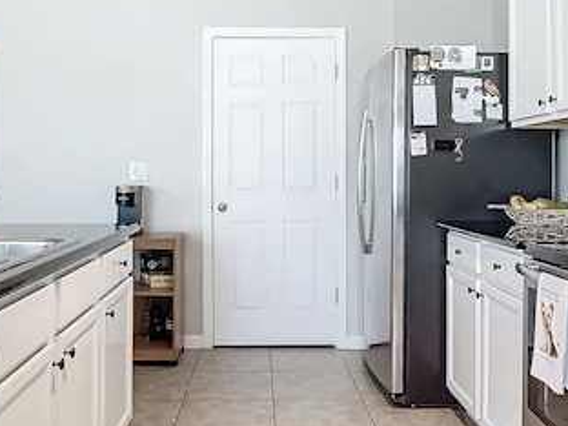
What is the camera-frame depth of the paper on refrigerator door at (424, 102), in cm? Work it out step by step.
Edge pixels: (424, 83), (424, 126)
Real size across the line of sight ≈ 20.7 cm
Apparent size = 126 - 83 = 43 px
Focal length ≈ 650 px
Distance = focal length × real size / apparent size = 650 × 20.7 / 43 = 312.9 cm
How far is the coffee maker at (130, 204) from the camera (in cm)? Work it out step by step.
Edge pixels: (129, 184), (127, 226)
Real size across the line of sight ≈ 26.1 cm
Apparent size = √((129 - 127)² + (226 - 184)²) = 42 px
Distance = focal length × real size / apparent size = 650 × 26.1 / 42 = 403.9 cm
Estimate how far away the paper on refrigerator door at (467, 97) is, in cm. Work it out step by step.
Edge pixels: (468, 76), (468, 124)
Real size across the line of sight ≈ 23.0 cm
Apparent size = 124 - 76 = 48 px
Distance = focal length × real size / apparent size = 650 × 23.0 / 48 = 311.5 cm
